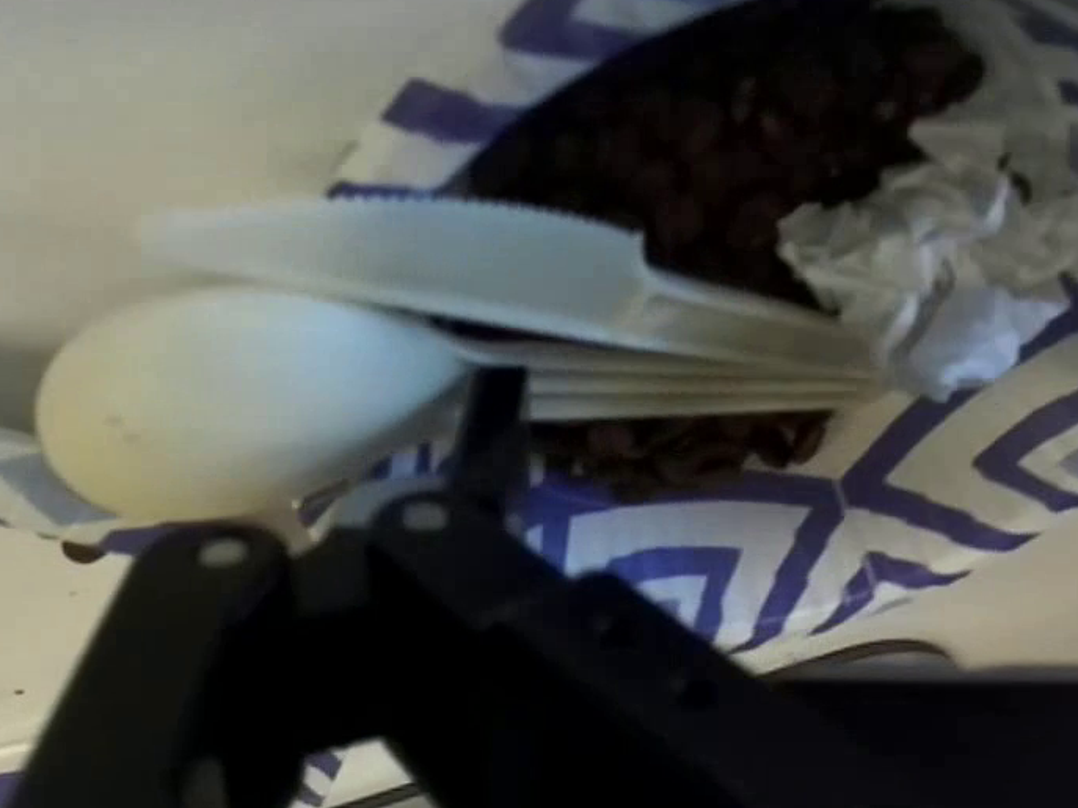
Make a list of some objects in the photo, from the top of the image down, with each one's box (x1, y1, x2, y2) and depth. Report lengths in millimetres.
- white plastic knife: [141, 198, 872, 377]; 136 mm
- white plastic spoon: [36, 286, 863, 521]; 135 mm

